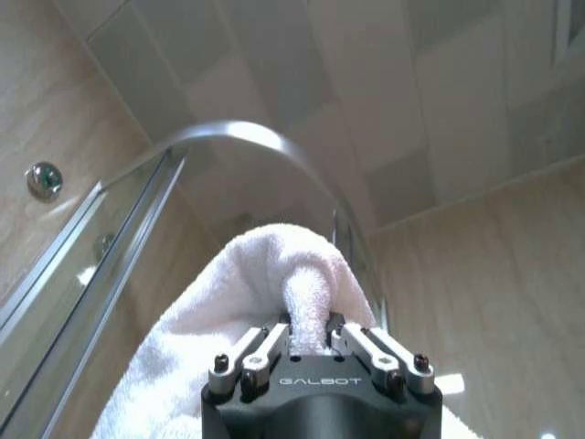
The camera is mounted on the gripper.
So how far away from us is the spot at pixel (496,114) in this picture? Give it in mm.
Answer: 1229 mm
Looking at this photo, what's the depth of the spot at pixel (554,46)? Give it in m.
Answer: 1.09 m
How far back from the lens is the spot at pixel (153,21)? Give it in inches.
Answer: 48 in
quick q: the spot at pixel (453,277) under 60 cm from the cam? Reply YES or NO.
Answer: NO
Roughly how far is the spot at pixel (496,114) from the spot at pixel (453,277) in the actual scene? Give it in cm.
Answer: 54 cm
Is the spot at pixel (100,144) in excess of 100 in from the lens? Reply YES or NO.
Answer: NO
